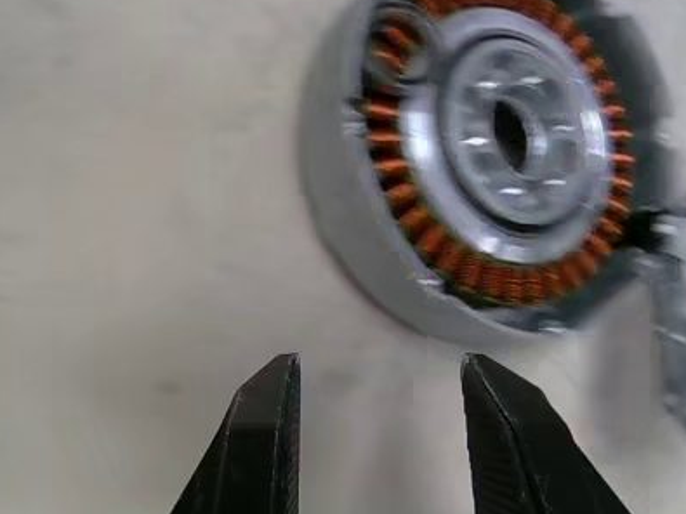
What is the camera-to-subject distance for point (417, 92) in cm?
13.7

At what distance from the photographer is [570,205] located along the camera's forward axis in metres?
0.151

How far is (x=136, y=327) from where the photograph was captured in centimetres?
11.8

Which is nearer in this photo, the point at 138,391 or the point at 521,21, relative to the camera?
the point at 138,391

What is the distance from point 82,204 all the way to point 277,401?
0.190ft

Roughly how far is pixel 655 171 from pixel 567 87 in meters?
0.033

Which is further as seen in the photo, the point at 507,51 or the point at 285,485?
the point at 507,51

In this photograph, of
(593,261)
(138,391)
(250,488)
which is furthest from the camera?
(593,261)

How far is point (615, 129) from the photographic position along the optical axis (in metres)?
0.164

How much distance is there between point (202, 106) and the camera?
133mm

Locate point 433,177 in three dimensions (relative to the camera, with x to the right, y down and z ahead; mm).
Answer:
(18, -16, 137)

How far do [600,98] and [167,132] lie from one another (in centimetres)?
9.9

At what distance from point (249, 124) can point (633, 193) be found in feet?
0.298

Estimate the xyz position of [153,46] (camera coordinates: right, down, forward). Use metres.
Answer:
(-0.037, -0.041, 0.131)

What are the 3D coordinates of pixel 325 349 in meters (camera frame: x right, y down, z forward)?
(-0.004, 0.019, 0.135)

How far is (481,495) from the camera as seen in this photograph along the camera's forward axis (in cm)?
8.8

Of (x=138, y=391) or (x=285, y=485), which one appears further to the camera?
(x=138, y=391)

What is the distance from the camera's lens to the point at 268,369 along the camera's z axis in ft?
0.305

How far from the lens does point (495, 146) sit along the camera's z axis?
5.64 inches

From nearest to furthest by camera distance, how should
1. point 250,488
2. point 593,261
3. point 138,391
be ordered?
point 250,488 < point 138,391 < point 593,261

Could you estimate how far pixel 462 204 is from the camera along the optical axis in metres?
0.138

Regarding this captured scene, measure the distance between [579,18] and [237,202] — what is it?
9.8cm

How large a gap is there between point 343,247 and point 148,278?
40 mm
